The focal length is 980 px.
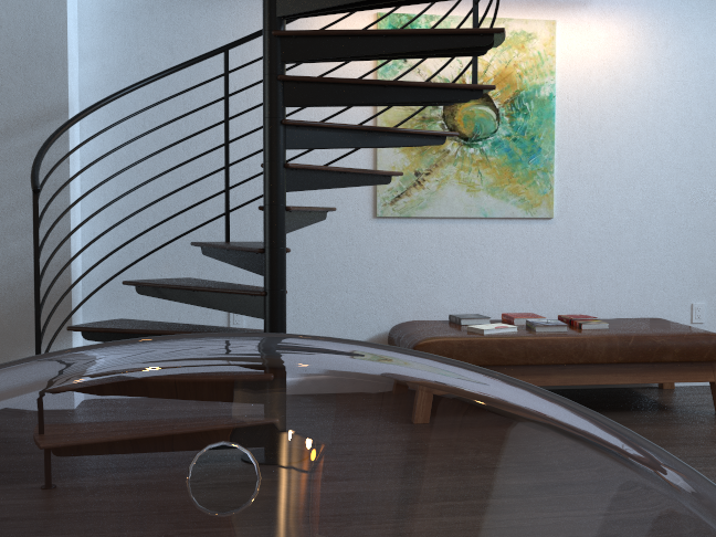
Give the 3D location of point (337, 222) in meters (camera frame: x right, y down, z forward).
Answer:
(-0.12, -0.27, 5.84)

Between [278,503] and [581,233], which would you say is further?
[581,233]

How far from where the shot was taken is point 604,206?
236 inches

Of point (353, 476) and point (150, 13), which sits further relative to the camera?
point (150, 13)

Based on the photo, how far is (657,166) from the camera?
600 cm

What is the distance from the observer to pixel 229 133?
5218 mm

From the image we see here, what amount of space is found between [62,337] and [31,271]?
39 centimetres

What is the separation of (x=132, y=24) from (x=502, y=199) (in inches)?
93.0

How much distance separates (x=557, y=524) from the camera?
1.68ft

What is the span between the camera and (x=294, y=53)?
4248mm

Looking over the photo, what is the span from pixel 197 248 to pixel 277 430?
17.4ft

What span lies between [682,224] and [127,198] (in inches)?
133

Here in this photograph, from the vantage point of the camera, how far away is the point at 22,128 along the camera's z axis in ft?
17.6

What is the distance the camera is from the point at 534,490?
52 cm

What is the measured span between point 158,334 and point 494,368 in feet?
5.70

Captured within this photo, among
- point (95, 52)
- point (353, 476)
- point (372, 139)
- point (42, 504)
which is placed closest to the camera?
point (42, 504)

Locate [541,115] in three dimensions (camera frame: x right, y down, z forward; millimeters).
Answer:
(1120, -932, 5905)

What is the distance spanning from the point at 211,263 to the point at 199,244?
73cm

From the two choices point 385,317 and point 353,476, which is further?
point 385,317

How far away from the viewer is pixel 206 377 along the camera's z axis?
56 centimetres

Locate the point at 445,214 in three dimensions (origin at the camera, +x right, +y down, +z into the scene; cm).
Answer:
(53, -32, 589)

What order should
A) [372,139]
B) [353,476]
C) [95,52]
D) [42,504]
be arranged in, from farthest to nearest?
[95,52], [372,139], [353,476], [42,504]

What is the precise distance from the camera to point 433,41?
163 inches
